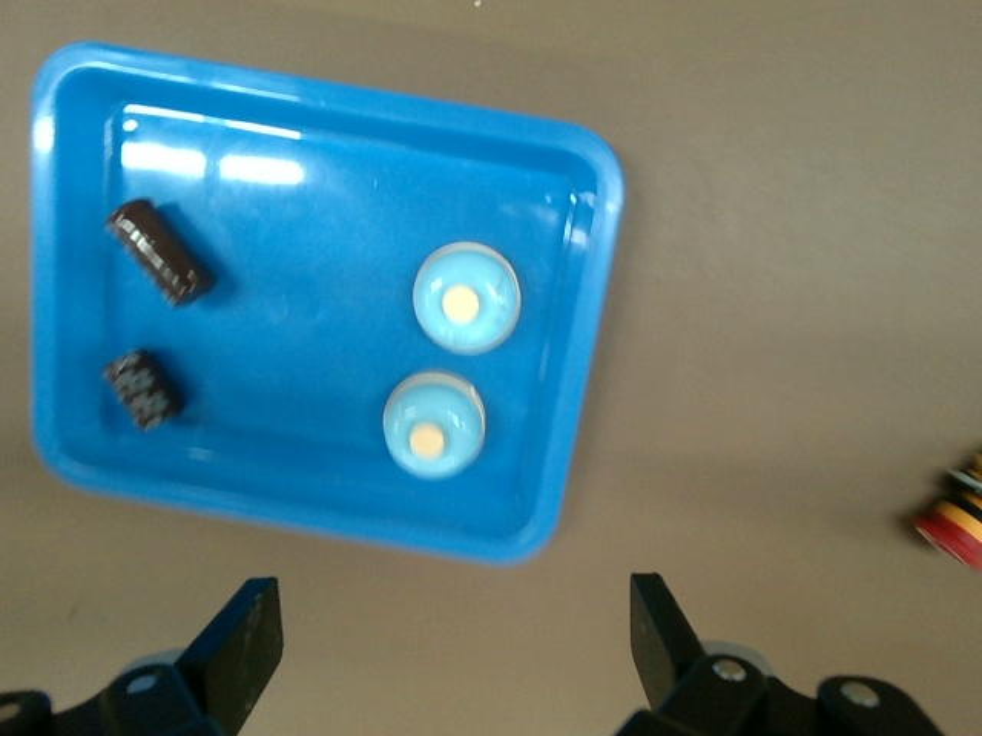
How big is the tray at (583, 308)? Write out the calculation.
Physical size ~ 33.6 cm
Edge pixels: (31, 259), (591, 353)
Apparent size = sqrt((591 - 31)**2 + (353 - 259)**2) = 568 px
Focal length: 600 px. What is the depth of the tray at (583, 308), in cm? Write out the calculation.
Distance = focal length * physical size / apparent size = 600 * 33.6 / 568 = 35.5 cm
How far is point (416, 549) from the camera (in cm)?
37.7
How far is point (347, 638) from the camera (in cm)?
42.9
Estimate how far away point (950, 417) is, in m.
0.374
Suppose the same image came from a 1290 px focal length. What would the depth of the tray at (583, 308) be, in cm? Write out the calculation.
Distance = focal length * physical size / apparent size = 1290 * 33.6 / 568 = 76.3 cm
